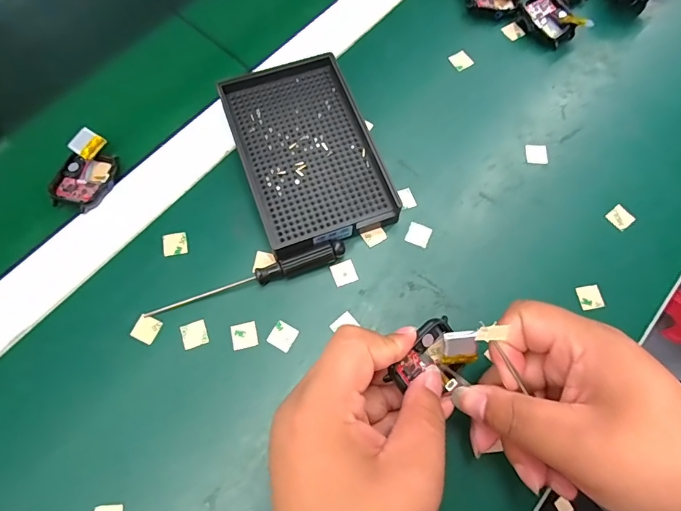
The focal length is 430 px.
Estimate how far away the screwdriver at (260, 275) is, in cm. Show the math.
Edges: (144, 316), (344, 248)
Real size parallel to the image plane ≈ 13.7 cm
Apparent size = √((344 - 144)² + (316 - 248)²) = 211 px
Distance = focal length × real size / apparent size = 430 × 13.7 / 211 = 27.9 cm
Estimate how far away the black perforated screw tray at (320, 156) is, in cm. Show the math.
Edges: (282, 65), (340, 239)
Real size parallel to the image plane ≈ 13.1 cm
Apparent size = √((340 - 282)² + (239 - 65)²) = 183 px
Distance = focal length × real size / apparent size = 430 × 13.1 / 183 = 30.8 cm
